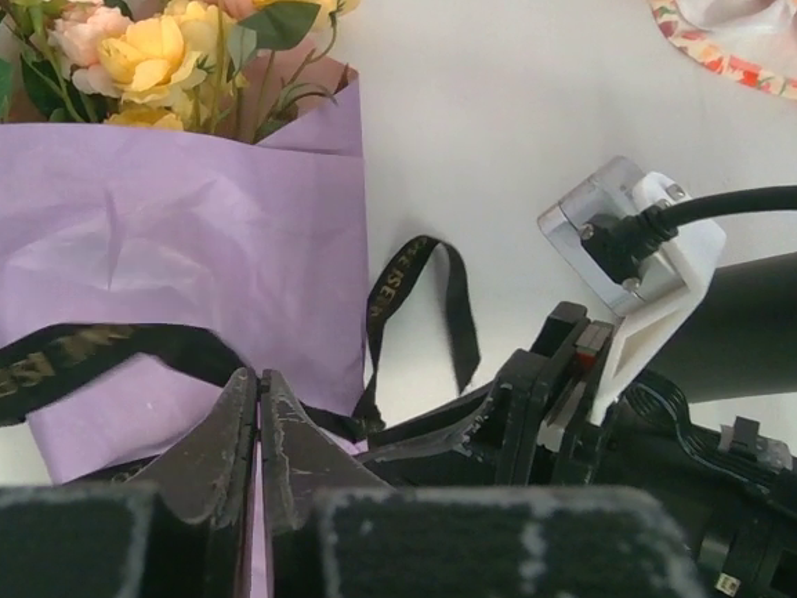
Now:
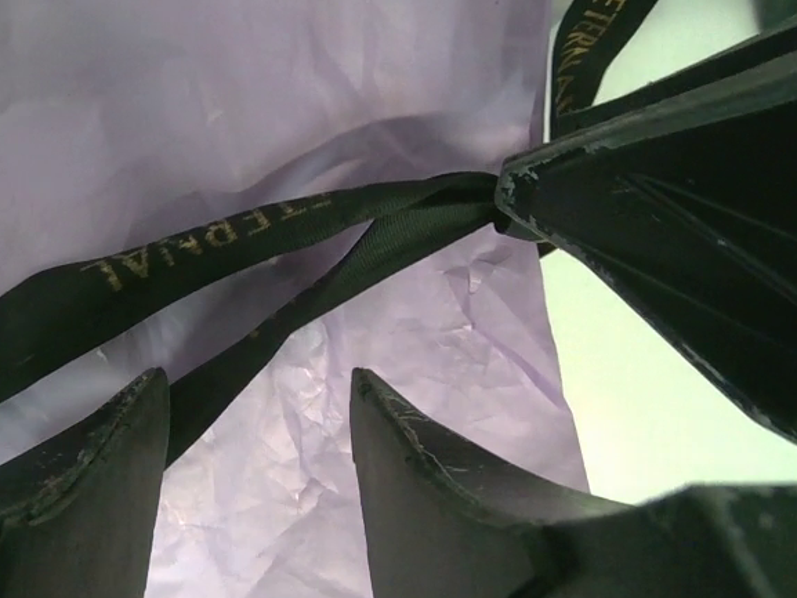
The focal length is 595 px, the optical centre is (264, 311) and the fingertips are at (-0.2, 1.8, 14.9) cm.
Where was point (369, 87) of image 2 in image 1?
[281, 305]
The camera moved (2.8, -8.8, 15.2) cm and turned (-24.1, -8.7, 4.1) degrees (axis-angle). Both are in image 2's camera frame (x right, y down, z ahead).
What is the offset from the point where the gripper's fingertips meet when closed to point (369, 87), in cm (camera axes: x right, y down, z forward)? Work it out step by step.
Same point in image 1: (281, 305)
Lens distortion: small
With the camera's turn undone = (281, 305) rotated by (24.1, 8.7, -4.1) degrees = (370, 30)
Parallax in y = 30 - 87 = -57 px
Pixels from centre = 30 - 311 = -281 px
Depth = (focal length × move down - pixels from centre × move ahead) / parallax = (595 × (-8.8) - (-281) × 15.2) / (-57) = (-5236 - (-4271.2)) / (-57) = -964.8 / (-57) = 16.9 cm
Right of the camera = (x - centre x) × depth / focal length = (369 - 264) × 16.9 / 595 = 3.0 cm
Down from the camera = (y - centre y) × depth / focal length = (87 - 311) × 16.9 / 595 = -6.4 cm
From the fingertips = (right, down, depth) - fingertips = (3.0, -6.4, 16.9) - (-0.2, 1.8, 14.9) = (3.2, -8.2, 2.0) cm
Between the fingers? no
